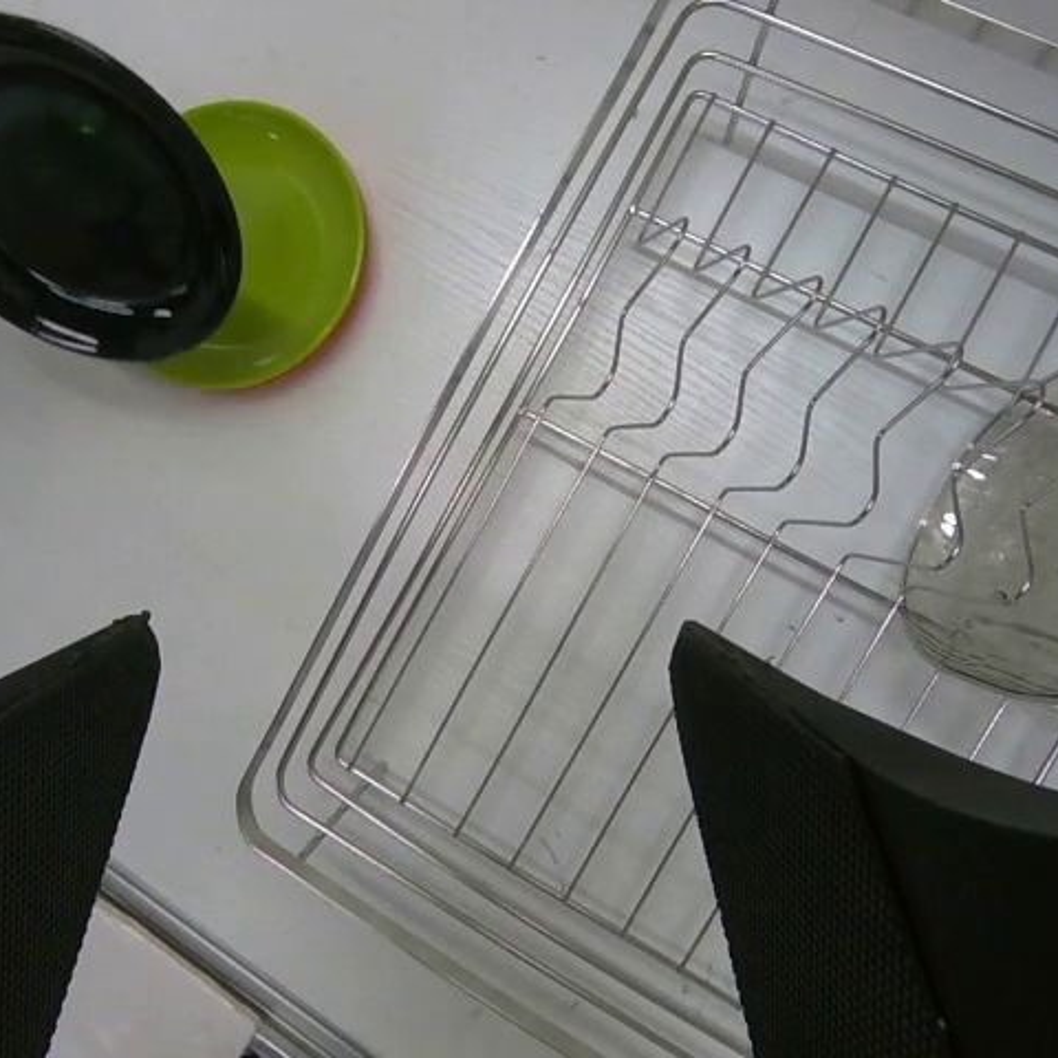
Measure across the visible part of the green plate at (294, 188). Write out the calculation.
Actual size: about 14.3 cm
Edge pixels: (249, 387), (285, 111)
Size in the image = sqrt((285 - 249)^2 + (387 - 111)^2) = 278 px
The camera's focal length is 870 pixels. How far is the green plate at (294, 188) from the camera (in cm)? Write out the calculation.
Distance = focal length * actual size / size in the image = 870 * 14.3 / 278 = 44.8 cm
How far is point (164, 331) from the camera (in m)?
0.402
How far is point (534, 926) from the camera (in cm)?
42.7
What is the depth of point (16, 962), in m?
0.101
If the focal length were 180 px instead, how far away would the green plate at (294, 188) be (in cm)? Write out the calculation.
Distance = focal length * actual size / size in the image = 180 * 14.3 / 278 = 9.3 cm
